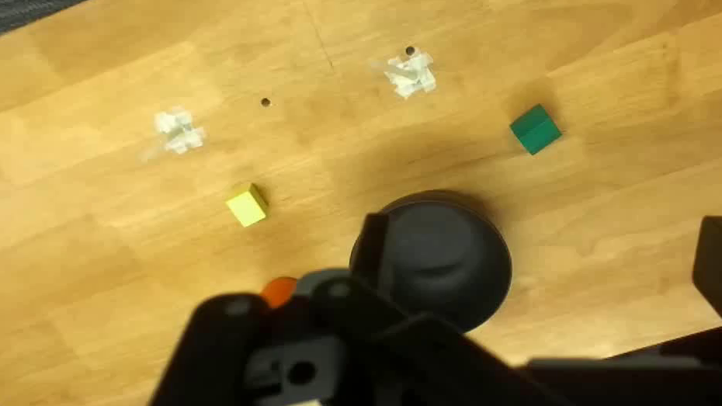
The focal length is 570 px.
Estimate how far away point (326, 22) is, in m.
0.56
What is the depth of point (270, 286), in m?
0.66
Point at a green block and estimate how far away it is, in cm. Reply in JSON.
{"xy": [535, 129], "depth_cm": 56.3}
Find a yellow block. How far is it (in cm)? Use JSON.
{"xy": [248, 206], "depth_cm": 60.7}
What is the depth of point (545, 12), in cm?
55.2
